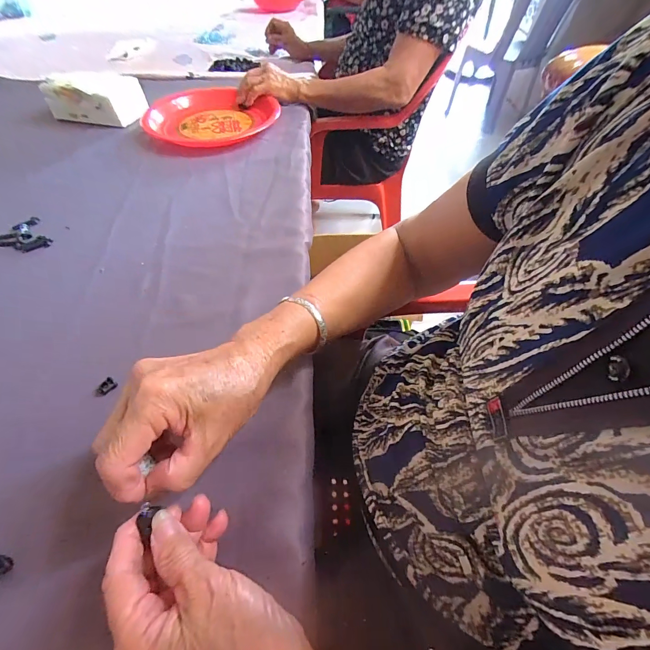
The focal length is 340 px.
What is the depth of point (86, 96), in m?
0.622
